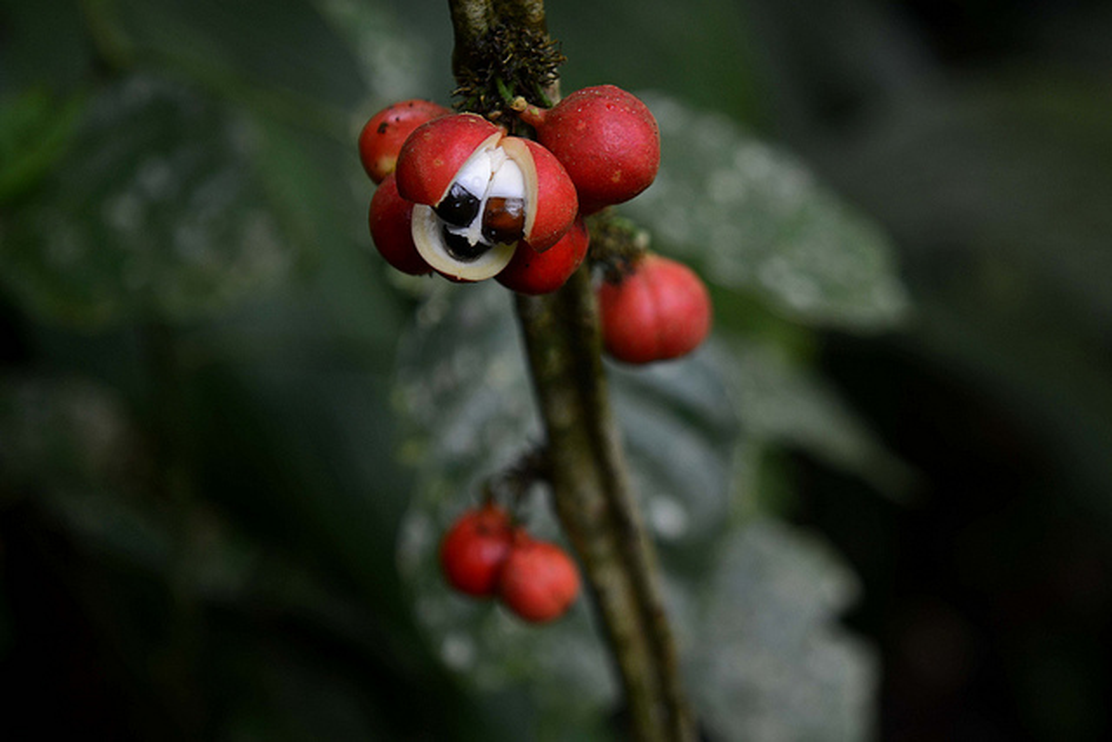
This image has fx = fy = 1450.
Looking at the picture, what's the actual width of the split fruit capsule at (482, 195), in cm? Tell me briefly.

My estimate is 2.6cm.

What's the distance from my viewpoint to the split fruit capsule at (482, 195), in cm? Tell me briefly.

Maybe 20.7cm.

